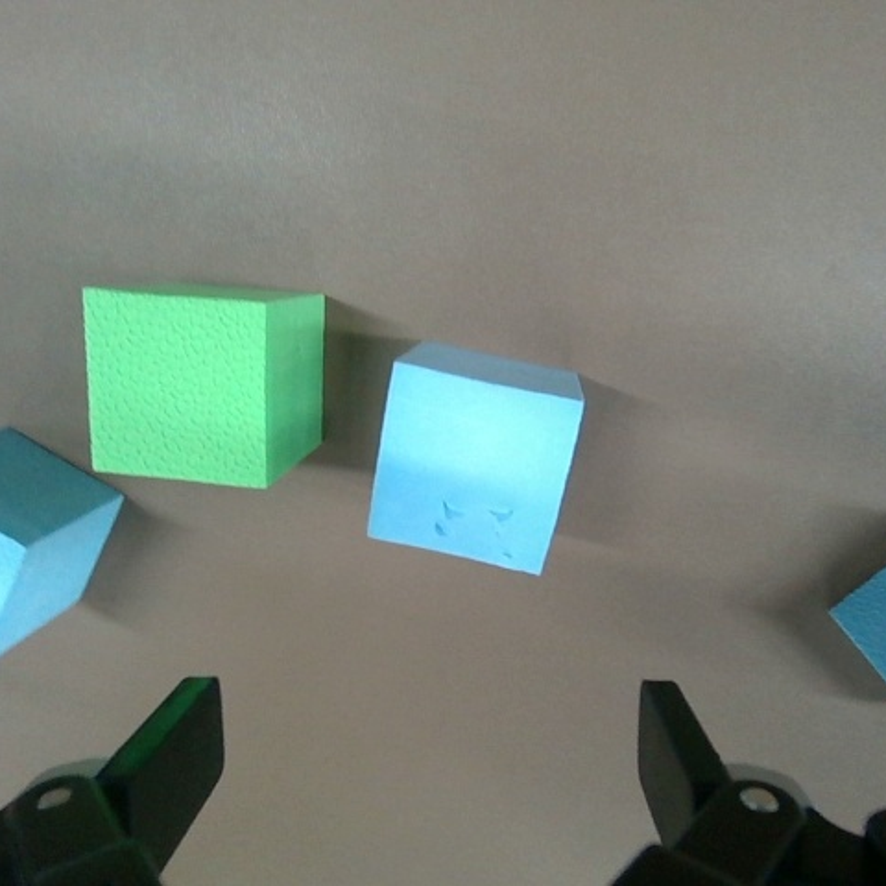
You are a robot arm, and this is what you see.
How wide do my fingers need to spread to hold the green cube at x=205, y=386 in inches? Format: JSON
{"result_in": 3.2}
